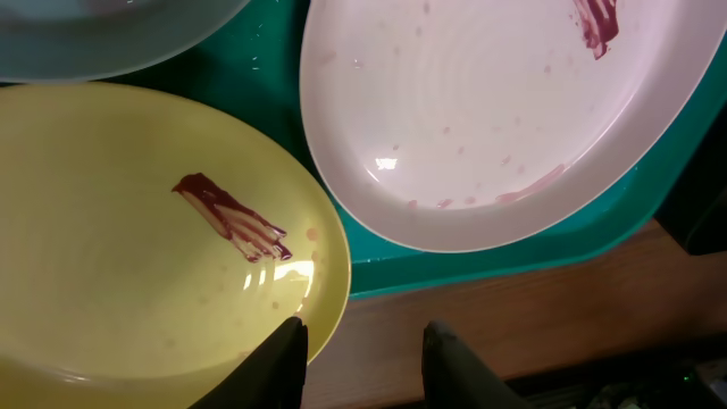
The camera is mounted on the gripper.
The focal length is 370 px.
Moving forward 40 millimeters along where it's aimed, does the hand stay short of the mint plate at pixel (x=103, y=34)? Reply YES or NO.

YES

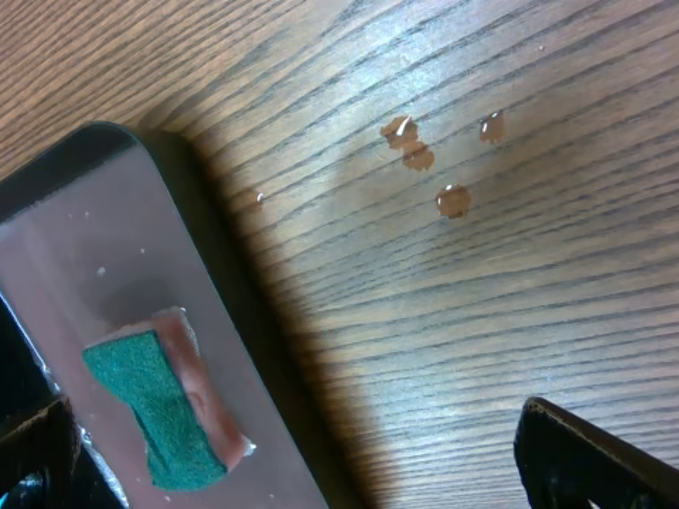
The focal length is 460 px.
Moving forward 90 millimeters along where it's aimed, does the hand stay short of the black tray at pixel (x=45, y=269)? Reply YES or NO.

YES

